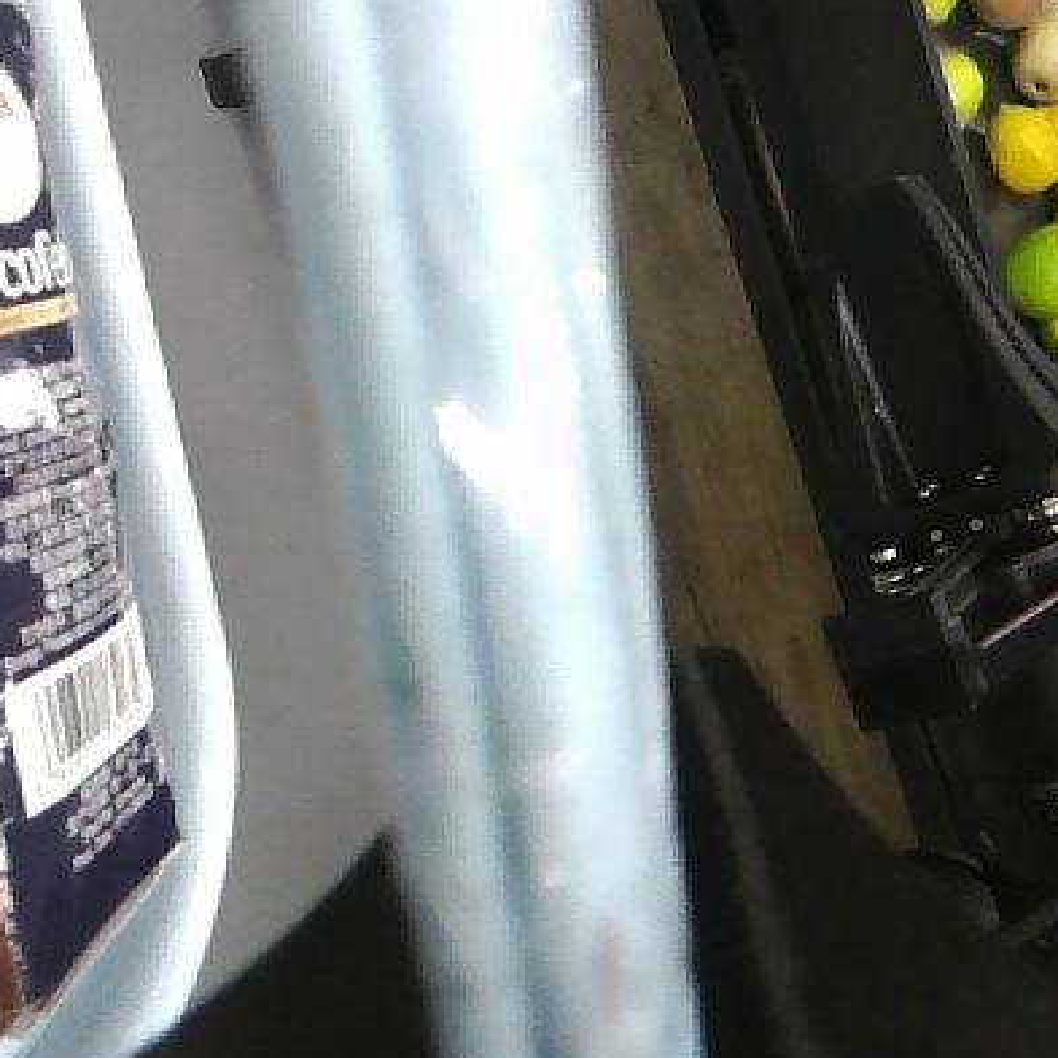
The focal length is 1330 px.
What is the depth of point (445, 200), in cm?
5.8
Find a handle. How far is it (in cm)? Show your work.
Location: (475, 494)
Edge pixels: (340, 483), (639, 443)
Apparent size = sqrt((639 - 340)^2 + (483 - 443)^2) = 302 px
True size ≈ 1.4 cm
Depth = focal length * true size / apparent size = 1330 * 1.4 / 302 = 6.2 cm
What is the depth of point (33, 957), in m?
0.153
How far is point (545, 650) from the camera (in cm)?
10.1
